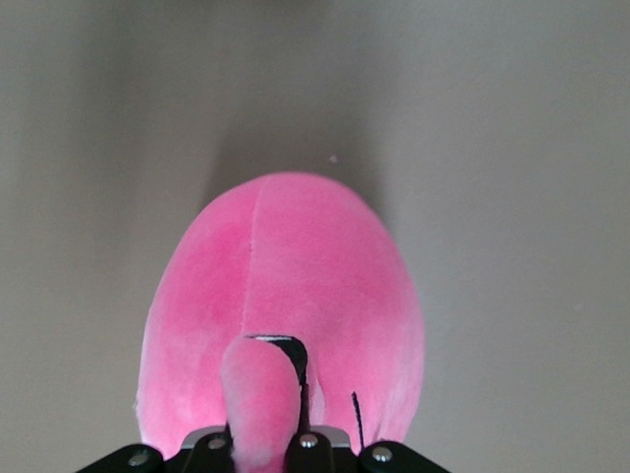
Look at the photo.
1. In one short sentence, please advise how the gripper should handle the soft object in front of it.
Close the jaws gently around a portion of the soft fabric and lift slowly.
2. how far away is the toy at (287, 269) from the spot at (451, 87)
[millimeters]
238
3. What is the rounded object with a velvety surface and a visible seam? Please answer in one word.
Plush
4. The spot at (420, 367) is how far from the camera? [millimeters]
350
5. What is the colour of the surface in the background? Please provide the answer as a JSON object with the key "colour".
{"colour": "grey"}
